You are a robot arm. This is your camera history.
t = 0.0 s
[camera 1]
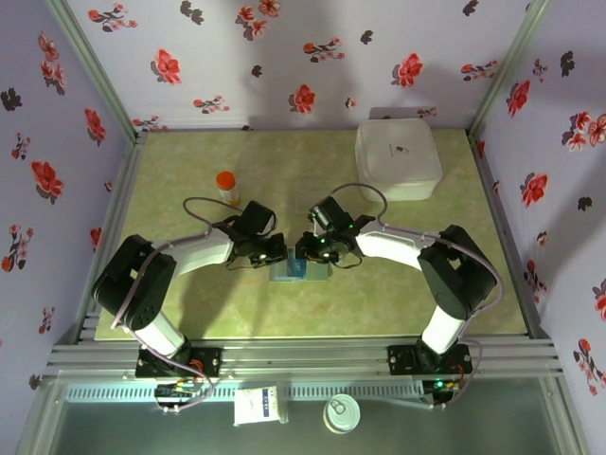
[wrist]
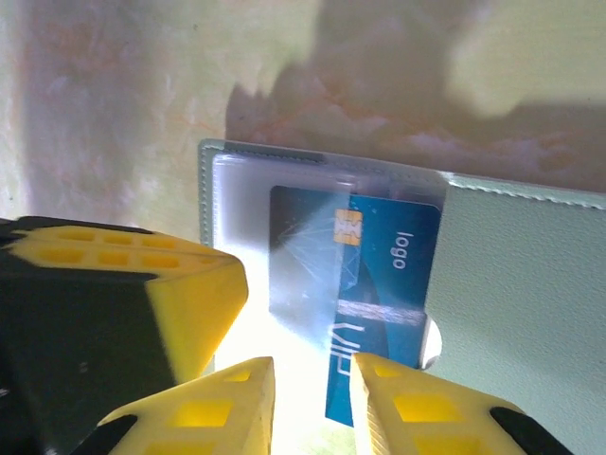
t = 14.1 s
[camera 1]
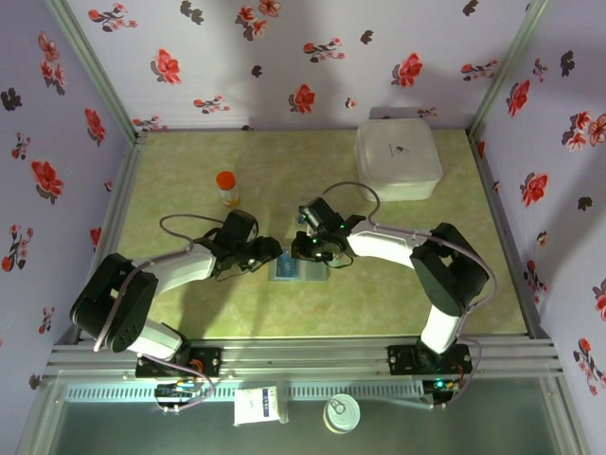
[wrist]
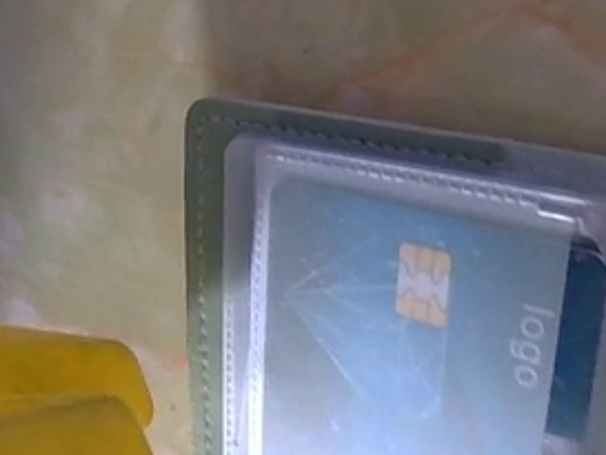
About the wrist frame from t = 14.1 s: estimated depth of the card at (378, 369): 12.8 cm.
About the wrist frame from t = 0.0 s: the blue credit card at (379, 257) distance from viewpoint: 11.6 cm.
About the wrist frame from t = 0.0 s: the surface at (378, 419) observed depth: 6.1 cm.
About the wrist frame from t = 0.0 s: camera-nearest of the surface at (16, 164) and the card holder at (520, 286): The card holder at (520, 286).
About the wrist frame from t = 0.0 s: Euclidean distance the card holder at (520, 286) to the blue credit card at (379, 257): 3.9 cm.
